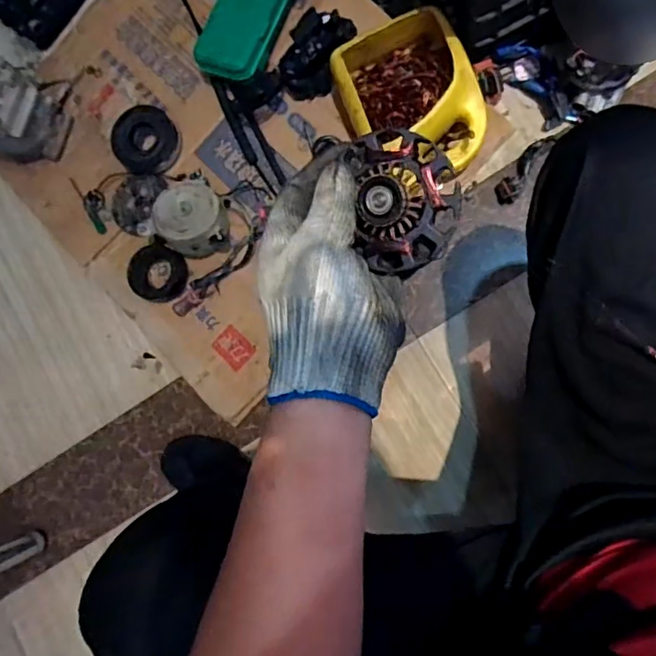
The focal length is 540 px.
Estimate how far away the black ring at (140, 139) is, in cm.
91.5
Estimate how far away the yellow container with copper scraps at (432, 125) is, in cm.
80.9
